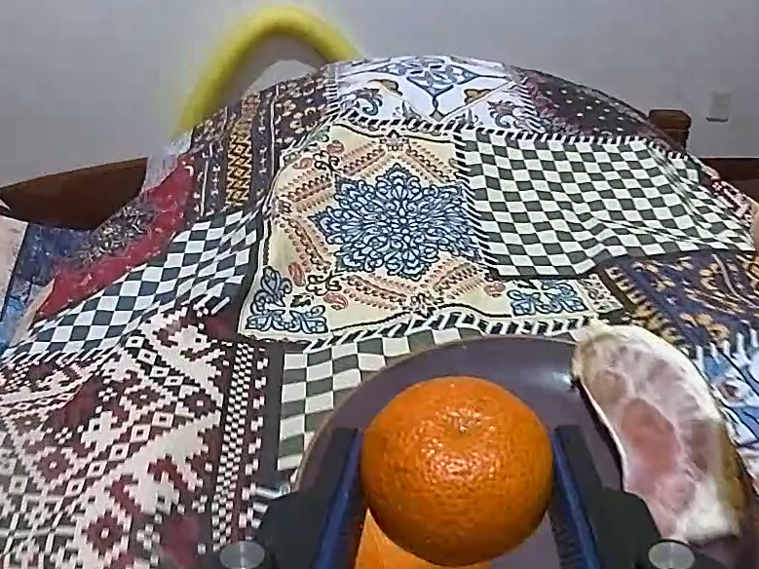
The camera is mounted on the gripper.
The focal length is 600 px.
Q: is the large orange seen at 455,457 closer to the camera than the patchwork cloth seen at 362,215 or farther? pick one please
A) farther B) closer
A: B
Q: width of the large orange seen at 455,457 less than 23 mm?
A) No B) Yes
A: A
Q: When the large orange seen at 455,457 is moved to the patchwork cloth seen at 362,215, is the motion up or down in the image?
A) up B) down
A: A
